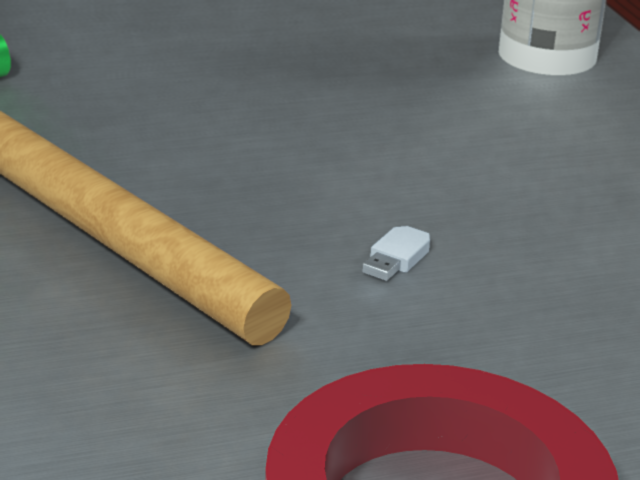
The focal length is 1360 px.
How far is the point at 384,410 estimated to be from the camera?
1.537ft

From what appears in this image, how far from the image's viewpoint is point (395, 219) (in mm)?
621

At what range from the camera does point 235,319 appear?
522mm

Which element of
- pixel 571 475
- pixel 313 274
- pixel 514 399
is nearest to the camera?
pixel 571 475

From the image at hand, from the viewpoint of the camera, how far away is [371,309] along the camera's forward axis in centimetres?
55.8

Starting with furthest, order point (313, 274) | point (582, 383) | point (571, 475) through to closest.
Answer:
1. point (313, 274)
2. point (582, 383)
3. point (571, 475)

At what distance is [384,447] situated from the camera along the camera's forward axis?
1.568 ft

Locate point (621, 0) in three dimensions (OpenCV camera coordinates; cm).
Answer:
(63.8, -50.7, 287.5)

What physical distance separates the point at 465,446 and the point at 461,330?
77mm

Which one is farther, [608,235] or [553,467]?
[608,235]

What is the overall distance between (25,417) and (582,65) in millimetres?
410

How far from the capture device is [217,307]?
52.9 cm

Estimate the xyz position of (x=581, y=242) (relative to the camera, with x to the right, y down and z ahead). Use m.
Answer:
(0.117, 0.001, 0.610)

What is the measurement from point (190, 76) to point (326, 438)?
1.121ft

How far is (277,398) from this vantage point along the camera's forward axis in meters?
0.505

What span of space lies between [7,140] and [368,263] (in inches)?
7.04

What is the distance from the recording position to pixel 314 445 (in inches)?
17.57

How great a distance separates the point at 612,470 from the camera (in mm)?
441

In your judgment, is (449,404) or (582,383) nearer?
(449,404)

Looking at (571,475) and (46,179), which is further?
(46,179)

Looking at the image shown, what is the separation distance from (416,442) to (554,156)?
24.4 centimetres

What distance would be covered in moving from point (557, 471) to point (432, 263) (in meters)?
0.164

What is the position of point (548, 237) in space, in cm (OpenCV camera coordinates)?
(10.3, -0.1, 61.2)
